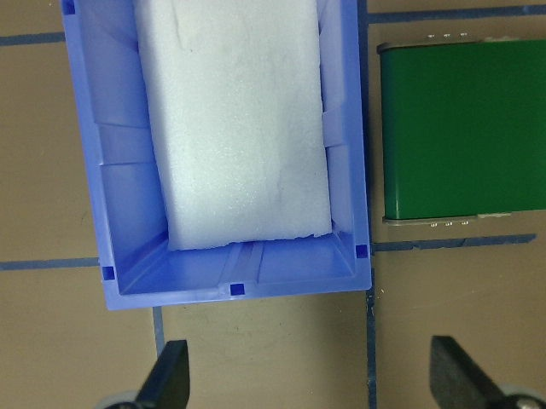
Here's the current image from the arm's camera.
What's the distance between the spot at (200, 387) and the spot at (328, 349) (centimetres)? It's about 15.5 centimetres.
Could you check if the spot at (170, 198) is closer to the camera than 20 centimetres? no
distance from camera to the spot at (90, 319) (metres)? Around 0.448 metres.
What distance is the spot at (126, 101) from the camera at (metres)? 0.343 metres.
